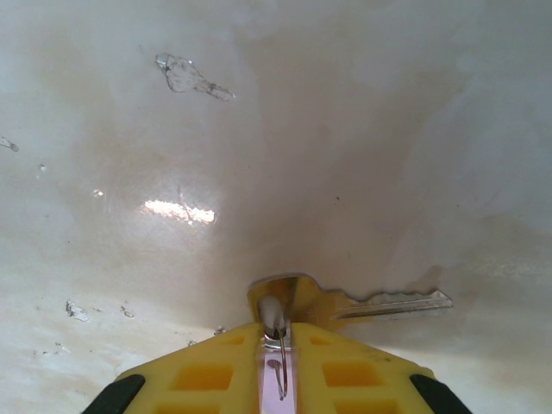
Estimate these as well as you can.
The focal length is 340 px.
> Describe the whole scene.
A gripper reaches in from the bottom of the view over a pale, glossy surface with cloudy beige patches and small marks. A metal key lies at the gripper's tips, next to a narrow pinkish strip with a metal wire piece on it. A bright reflection shines on the surface to the left.
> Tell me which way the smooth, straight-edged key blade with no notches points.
The key's blade isn't smooth, as it has a jagged, notched edge, and it points to the right.
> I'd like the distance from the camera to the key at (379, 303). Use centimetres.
9.0
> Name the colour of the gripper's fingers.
The gripper's fingers are yellow, with black at their outer edges.
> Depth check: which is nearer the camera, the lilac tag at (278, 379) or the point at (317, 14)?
point at (317, 14)
